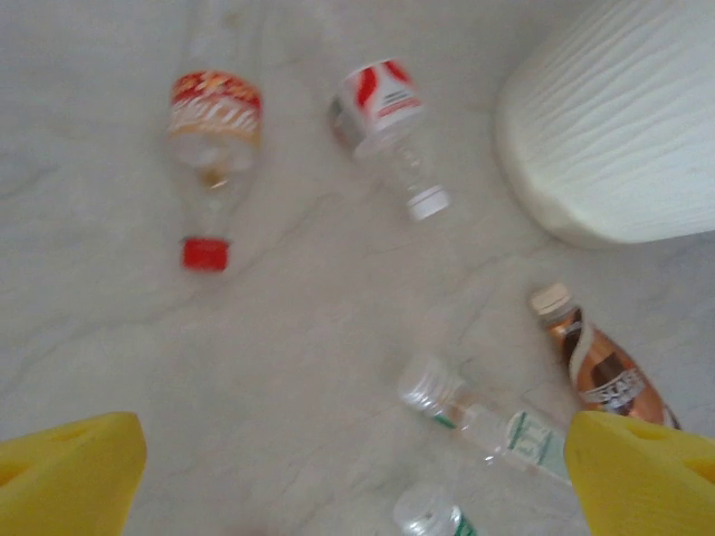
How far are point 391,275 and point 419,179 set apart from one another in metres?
0.082

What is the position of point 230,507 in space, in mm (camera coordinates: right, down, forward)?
(-82, 163, 297)

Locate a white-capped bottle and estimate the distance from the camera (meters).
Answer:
(385, 112), 0.325 meters

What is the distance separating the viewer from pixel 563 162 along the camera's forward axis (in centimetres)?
38.6

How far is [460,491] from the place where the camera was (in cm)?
35.5

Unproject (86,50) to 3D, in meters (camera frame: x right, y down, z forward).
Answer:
(-0.196, -0.162, 0.321)

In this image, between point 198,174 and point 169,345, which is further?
point 198,174

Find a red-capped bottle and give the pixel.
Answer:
(213, 134)

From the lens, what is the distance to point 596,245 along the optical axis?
17.14 inches

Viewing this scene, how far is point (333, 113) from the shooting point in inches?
14.07

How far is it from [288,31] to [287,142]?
0.105 m

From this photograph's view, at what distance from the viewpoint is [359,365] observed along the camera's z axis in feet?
1.136

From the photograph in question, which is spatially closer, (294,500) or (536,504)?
(294,500)

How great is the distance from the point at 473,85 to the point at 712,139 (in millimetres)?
219

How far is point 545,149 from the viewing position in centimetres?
39.8

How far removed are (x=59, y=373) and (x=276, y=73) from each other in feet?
0.914

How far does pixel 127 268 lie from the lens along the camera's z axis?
0.303 metres

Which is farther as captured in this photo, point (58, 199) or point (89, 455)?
point (58, 199)

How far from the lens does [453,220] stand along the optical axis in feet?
1.315
